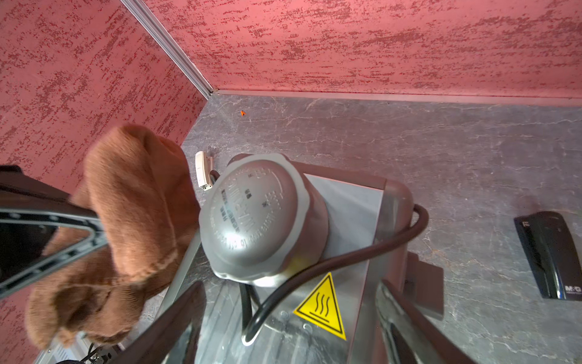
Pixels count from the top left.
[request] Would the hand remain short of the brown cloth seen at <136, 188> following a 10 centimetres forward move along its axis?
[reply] No.
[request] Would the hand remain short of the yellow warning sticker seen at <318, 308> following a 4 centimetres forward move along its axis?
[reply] No.
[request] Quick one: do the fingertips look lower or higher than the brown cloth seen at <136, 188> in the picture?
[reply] In the picture, the fingertips appear lower than the brown cloth seen at <136, 188>.
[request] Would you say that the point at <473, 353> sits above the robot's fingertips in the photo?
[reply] No.
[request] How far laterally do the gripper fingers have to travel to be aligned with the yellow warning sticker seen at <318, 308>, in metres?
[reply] About 0.018 metres to the right, I think.
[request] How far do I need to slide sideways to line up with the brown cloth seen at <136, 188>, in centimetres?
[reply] Close to 9.9 centimetres to the left.
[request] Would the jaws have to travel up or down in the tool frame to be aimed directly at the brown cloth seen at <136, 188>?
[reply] Move the gripper up.
